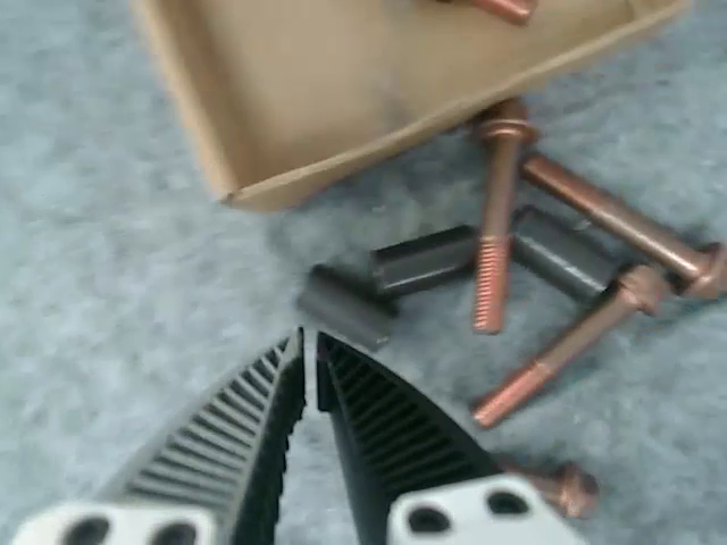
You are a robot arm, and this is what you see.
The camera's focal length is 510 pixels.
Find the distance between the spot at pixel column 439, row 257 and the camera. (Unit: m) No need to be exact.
0.17 meters.
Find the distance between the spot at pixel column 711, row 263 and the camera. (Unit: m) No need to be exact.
0.16 meters.
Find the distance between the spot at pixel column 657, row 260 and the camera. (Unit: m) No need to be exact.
0.17 meters.
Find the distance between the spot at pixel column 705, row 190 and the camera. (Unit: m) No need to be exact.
0.17 meters.
